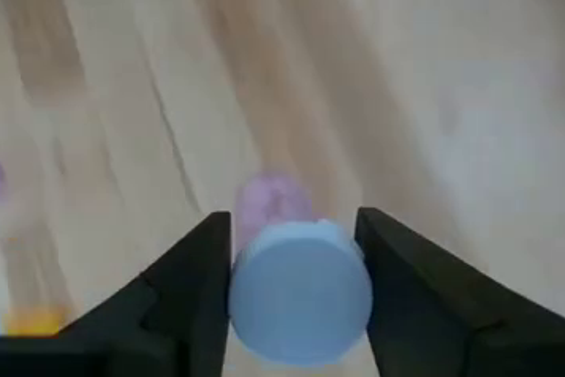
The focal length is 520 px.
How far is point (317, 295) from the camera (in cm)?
8.8
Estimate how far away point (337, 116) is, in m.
0.284
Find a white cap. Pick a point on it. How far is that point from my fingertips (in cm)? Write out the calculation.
Where the fingertips would meet: pixel (291, 234), depth ≈ 10.9 cm
White cap: pixel (301, 287), depth ≈ 8.8 cm
Forward = object depth − fingertip depth = 8.8 − 10.9 = -2.1 cm
Right of the fingertips ≈ 0.0 cm
Down from the fingertips ≈ 0.6 cm
Total distance = √(forward² + right² + down²) = √((-2.1)² + 0.0² + 0.6²) = 2.2 cm
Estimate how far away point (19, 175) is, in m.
0.334
